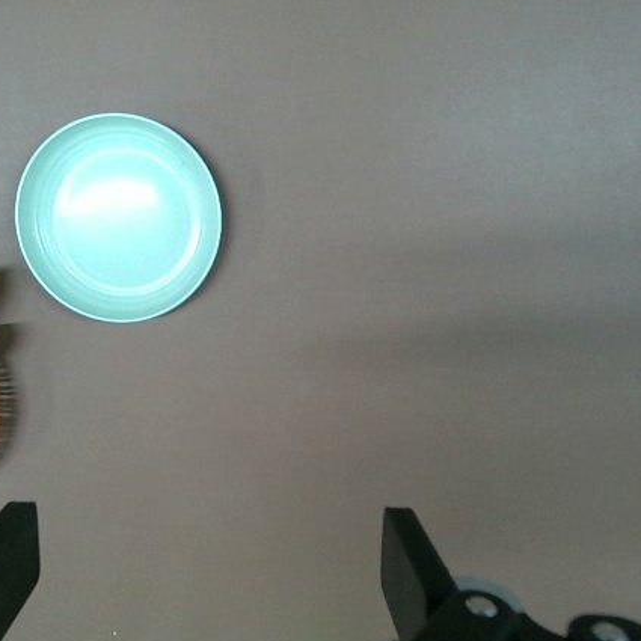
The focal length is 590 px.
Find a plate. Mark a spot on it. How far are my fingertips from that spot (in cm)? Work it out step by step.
Where the fingertips would meet: pixel (210, 541), depth ~ 16.4 cm
Plate: pixel (116, 204), depth ~ 57.5 cm
Ahead = object depth - fingertip depth = 57.5 - 16.4 = 41.1 cm
Right of the fingertips ~ -11.8 cm
Down from the fingertips ~ -17.6 cm
Distance = sqrt(ahead**2 + right**2 + down**2) = sqrt(41.1**2 + (-11.8)**2 + (-17.6)**2) = 46.2 cm
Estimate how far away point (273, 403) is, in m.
0.617
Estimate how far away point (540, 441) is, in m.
0.623
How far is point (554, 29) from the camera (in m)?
0.548
